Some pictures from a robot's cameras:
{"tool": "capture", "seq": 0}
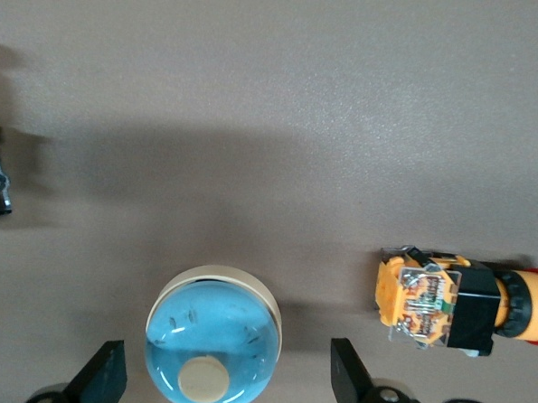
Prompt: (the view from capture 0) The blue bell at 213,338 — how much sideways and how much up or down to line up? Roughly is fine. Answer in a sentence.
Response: The offset is 4 mm left and 15 mm up.

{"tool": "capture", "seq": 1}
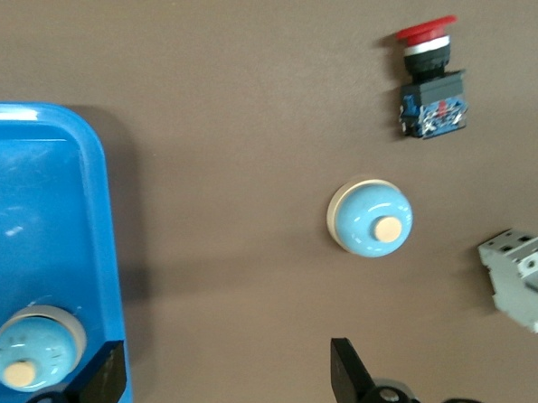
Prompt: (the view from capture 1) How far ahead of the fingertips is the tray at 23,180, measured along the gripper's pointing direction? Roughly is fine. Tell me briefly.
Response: About 102 mm along the axis.

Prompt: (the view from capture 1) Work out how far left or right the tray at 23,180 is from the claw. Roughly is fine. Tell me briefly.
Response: Just about 156 mm left.

